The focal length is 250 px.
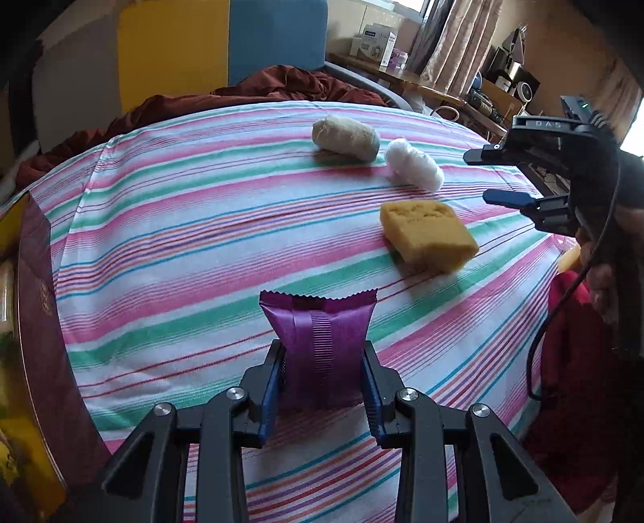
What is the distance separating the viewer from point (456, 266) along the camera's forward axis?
0.18 meters

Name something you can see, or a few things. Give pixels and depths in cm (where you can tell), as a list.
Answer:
- crumpled clear plastic wrap (415, 161)
- yellow block sponge (429, 233): 17.0 cm
- dark maroon box (36, 306)

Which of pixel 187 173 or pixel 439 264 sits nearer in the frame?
pixel 439 264

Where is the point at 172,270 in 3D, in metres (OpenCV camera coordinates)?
(-0.101, -0.008, 0.147)

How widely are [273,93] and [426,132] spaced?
1.010ft

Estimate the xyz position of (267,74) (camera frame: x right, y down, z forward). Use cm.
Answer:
(-12.1, -46.8, 40.3)

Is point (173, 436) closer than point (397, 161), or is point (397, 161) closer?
point (173, 436)

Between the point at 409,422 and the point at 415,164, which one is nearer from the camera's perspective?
the point at 409,422

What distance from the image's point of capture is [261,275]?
0.16 m

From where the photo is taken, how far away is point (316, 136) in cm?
23.9

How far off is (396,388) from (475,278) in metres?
0.17

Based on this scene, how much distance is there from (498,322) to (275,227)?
0.682 ft

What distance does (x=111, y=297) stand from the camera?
127 millimetres

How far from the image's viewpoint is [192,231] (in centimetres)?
16.7

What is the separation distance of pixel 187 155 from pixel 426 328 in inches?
11.21

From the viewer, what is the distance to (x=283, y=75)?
16.70 inches

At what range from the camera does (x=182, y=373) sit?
0.12 meters

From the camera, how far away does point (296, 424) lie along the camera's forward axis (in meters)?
0.11
